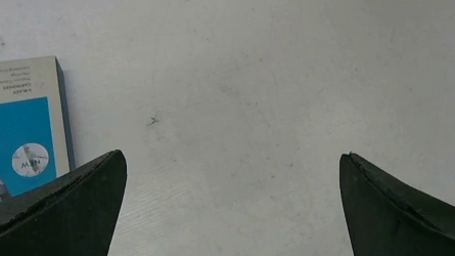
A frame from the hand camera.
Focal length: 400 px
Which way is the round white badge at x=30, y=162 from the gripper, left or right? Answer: left
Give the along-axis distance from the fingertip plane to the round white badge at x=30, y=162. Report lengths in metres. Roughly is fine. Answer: 0.09
